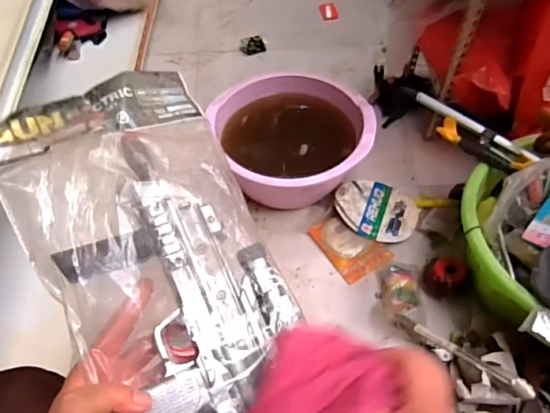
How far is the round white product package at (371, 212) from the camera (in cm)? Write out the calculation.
Opposite edges: (334, 195), (416, 227)
Real size ≈ 21.4 cm
Size in pixels = sqrt((416 - 334)^2 + (227 - 195)^2) = 88 px
Focal length ≈ 470 px
Distance = focal length * real size / size in pixels = 470 * 21.4 / 88 = 114.3 cm
